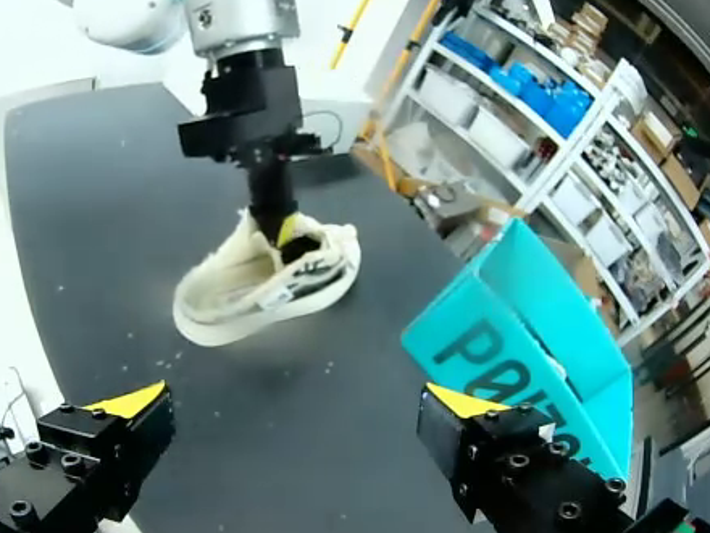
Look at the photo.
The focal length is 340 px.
What's the as-the-crow-flies distance from pixel 402,294 to pixel 565,168 in inches? Leave out the unit.
74.7
For my depth test, please say which of pixel 402,294 and pixel 559,100 is the farther object.
pixel 559,100
I'd like the distance from the camera to pixel 226,307. Answer in inches. Leave out the unit.
12.1
